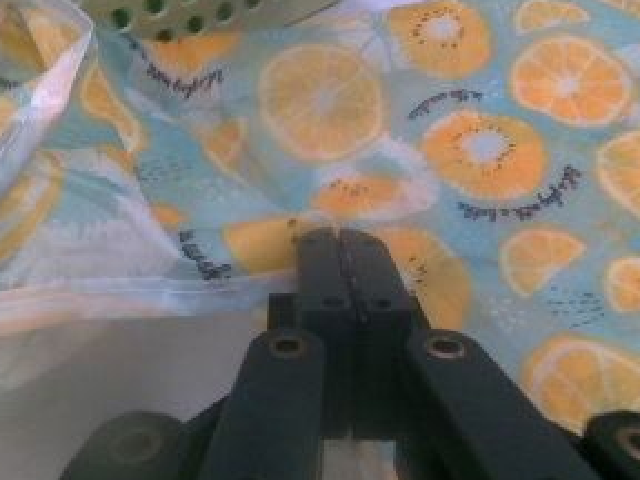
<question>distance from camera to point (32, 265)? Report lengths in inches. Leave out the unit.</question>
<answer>4.6</answer>
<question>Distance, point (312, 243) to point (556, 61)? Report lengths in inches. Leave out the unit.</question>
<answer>5.6</answer>
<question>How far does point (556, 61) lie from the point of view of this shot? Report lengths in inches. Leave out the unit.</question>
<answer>7.5</answer>
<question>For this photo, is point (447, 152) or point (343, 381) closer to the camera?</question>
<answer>point (343, 381)</answer>
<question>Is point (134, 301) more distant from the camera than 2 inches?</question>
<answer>yes</answer>
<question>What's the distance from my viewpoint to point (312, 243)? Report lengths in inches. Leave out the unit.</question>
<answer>4.2</answer>
